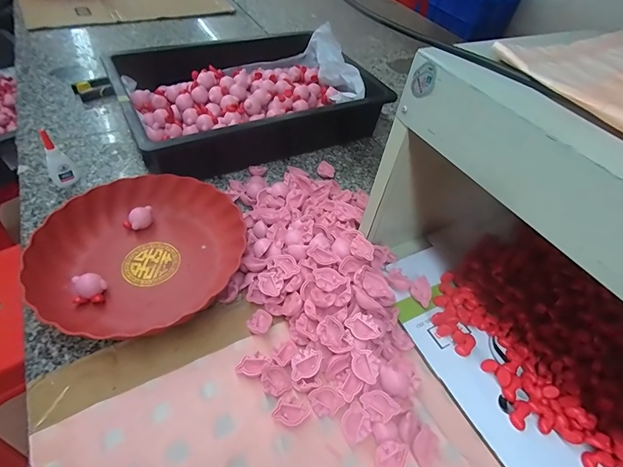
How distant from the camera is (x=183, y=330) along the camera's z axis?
0.404 m

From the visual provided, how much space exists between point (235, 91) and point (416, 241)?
37.9cm

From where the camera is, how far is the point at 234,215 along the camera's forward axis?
0.471m

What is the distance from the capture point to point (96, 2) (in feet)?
3.134

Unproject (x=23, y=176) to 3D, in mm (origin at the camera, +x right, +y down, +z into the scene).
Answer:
(-425, -84, 531)

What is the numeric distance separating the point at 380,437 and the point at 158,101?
0.590 m

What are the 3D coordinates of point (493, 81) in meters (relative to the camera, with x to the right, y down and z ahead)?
(0.134, -0.112, 0.265)

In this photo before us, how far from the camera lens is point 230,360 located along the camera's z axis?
0.384m

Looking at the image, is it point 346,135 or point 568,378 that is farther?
point 346,135

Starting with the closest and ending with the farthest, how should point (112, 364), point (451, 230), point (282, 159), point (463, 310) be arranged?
point (112, 364), point (463, 310), point (451, 230), point (282, 159)

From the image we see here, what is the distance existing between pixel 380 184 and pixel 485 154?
127 mm

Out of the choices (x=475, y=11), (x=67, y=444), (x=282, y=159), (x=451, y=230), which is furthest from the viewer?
(x=475, y=11)

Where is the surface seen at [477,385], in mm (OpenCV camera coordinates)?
(179, 164, 389)

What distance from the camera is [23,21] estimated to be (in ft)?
2.657

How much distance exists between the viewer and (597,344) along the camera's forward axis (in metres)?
0.408

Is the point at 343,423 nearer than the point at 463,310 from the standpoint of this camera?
Yes

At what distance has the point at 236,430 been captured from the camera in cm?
34.3

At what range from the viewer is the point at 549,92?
259 millimetres

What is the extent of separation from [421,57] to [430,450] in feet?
1.173

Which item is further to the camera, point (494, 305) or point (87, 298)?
point (494, 305)

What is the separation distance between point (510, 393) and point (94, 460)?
40.6 centimetres

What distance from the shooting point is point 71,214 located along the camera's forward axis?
0.449 m

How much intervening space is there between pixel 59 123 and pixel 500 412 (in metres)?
0.777
